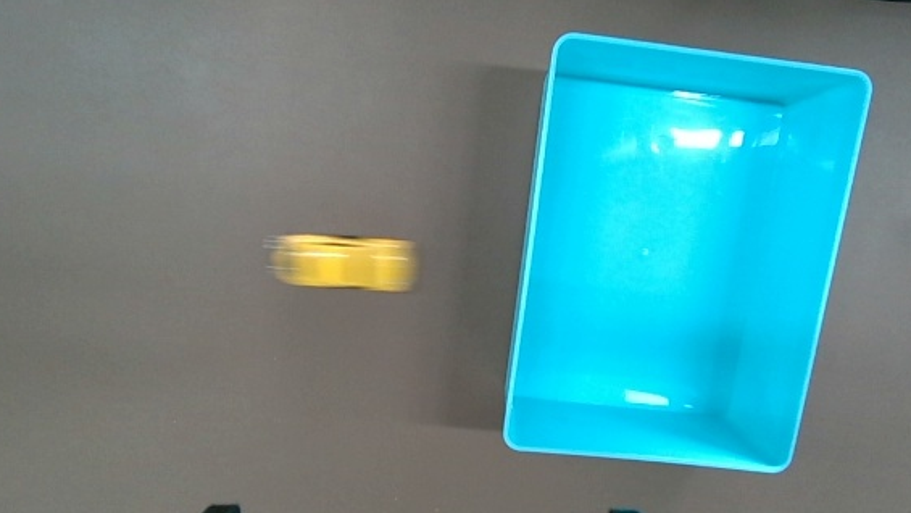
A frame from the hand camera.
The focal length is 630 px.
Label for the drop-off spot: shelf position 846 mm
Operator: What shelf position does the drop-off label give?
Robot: The label gives a shelf position of 846 mm.
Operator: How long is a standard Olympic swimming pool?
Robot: A standard Olympic swimming pool is 50 metres long.
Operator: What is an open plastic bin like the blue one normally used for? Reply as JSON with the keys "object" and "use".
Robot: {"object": "plastic bin", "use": "storing or carrying things"}
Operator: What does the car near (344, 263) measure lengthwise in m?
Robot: 0.136
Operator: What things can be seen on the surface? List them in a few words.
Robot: A toy car and a plastic bin.
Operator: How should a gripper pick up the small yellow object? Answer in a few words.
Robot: Grip it gently across its sides.
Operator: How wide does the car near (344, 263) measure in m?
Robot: 0.047
